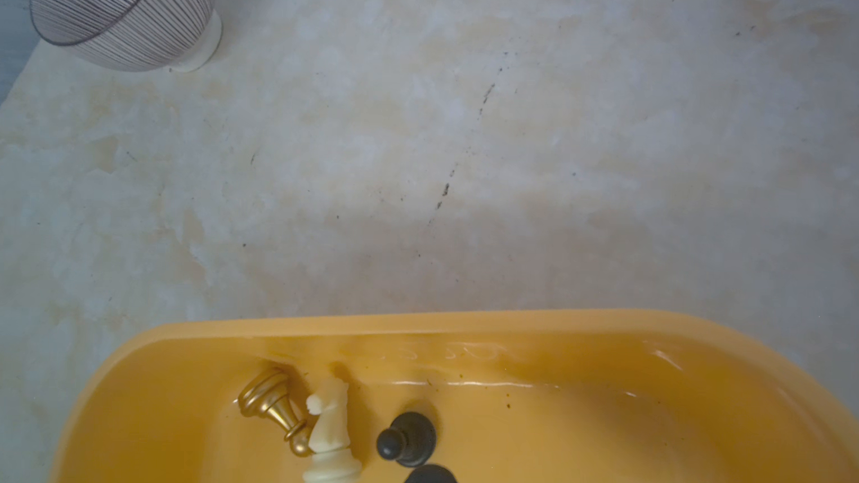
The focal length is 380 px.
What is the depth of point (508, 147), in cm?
18.8
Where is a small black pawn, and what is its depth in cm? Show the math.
Position in the image: (408, 441)
Edges: (390, 460), (429, 420)
Span in the image = sqrt((429 - 390)**2 + (460 - 420)**2) = 56 px
True span ~ 2.3 cm
Distance = focal length * true span / span in the image = 380 * 2.3 / 56 = 15.6 cm
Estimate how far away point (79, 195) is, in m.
0.28
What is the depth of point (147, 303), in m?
0.24
